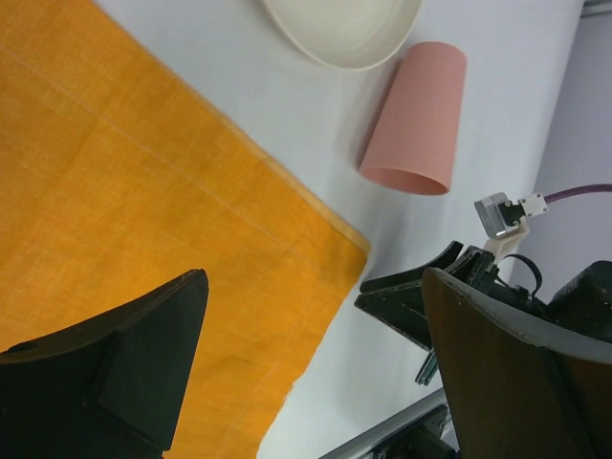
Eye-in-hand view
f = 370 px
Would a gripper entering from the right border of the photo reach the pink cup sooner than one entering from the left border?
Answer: yes
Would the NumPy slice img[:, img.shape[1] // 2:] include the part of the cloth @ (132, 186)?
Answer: no
